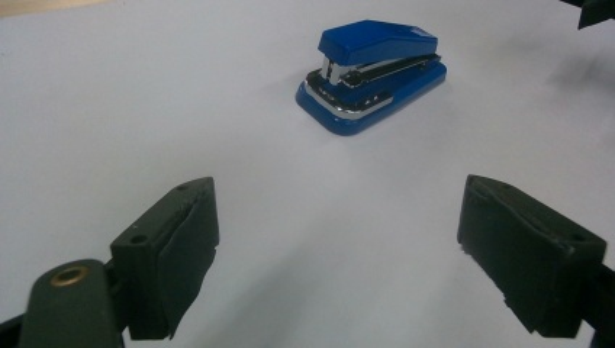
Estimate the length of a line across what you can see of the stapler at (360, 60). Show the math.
Actual size: about 6.7 cm
Opposite edges: (340, 27), (392, 110)
Apparent size = sqrt((392 - 340)^2 + (110 - 27)^2) = 98 px
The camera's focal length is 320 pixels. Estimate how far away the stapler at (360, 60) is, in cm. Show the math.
Distance = focal length * actual size / apparent size = 320 * 6.7 / 98 = 21.9 cm
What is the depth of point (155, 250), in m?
0.064
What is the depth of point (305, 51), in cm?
27.9
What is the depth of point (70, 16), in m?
0.271
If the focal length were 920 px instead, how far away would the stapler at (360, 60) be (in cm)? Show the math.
Distance = focal length * actual size / apparent size = 920 * 6.7 / 98 = 62.9 cm
